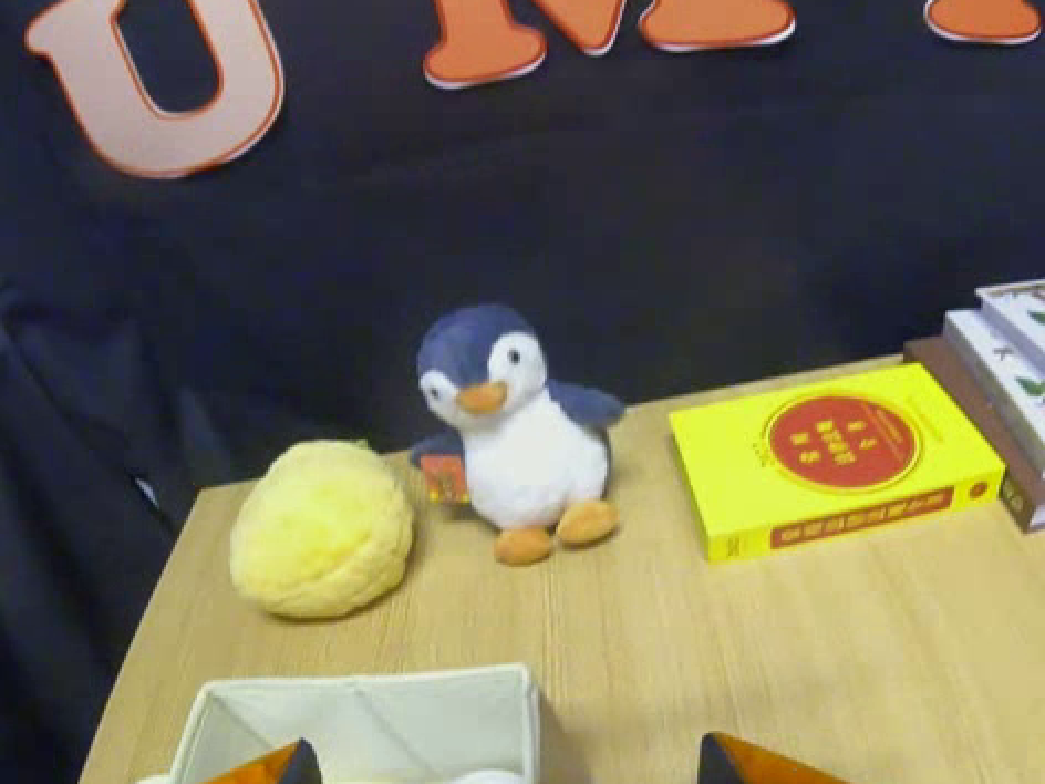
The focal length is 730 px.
### Before the grasp: does the yellow fluffy ball fit within a 0.07 meters grip aperture?
no

### Which is closer to the camera if you compare the wooden table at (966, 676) and the penguin plush?
the wooden table

### Given the open cream storage box and the yellow fluffy ball, return the one closer to the camera.
the open cream storage box

### From the open cream storage box at (368, 716), how far is the yellow book at (833, 461)? A rough figure will do.
0.42 meters

